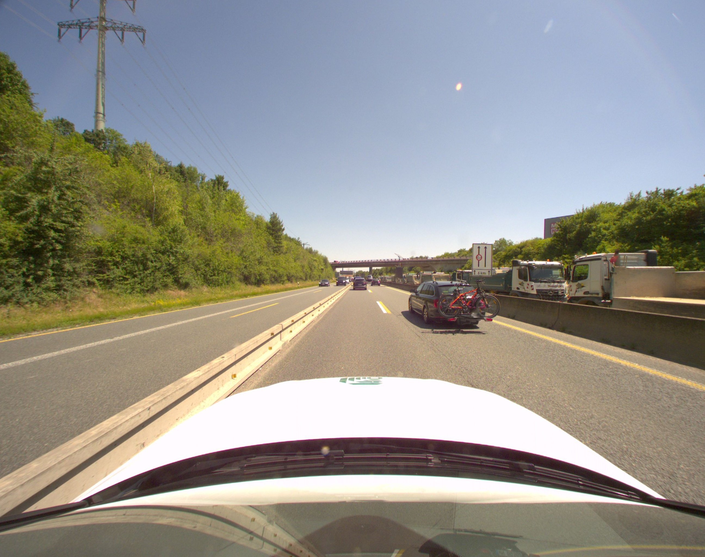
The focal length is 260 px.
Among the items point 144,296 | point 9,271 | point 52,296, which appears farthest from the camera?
point 144,296

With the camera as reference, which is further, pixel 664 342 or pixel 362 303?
pixel 362 303

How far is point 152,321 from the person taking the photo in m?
9.51

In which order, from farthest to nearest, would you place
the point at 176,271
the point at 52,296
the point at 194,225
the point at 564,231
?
the point at 564,231
the point at 194,225
the point at 176,271
the point at 52,296

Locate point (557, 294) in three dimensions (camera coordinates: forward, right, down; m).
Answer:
(15.35, 11.64, 1.01)

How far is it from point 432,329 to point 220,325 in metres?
6.76

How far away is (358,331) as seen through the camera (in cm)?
750

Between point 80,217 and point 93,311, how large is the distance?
474cm

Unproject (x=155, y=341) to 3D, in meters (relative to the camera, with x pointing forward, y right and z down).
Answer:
(6.53, -5.01, 1.57)

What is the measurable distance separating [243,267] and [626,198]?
177 feet

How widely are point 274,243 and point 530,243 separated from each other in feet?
183

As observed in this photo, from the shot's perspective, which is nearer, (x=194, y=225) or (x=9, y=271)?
(x=9, y=271)

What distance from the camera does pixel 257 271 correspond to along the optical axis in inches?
1311

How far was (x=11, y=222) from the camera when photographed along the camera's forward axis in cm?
947

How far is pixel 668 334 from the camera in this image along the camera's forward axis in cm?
514

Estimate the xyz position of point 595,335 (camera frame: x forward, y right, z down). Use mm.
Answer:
(6544, 5914, 1438)

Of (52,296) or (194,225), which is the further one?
(194,225)

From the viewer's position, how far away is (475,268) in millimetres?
16210

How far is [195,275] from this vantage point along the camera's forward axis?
2156cm

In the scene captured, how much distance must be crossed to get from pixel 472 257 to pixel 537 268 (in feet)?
11.4

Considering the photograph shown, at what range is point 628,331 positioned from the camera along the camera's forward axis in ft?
19.3

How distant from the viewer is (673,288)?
10380mm

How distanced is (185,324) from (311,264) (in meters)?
61.9
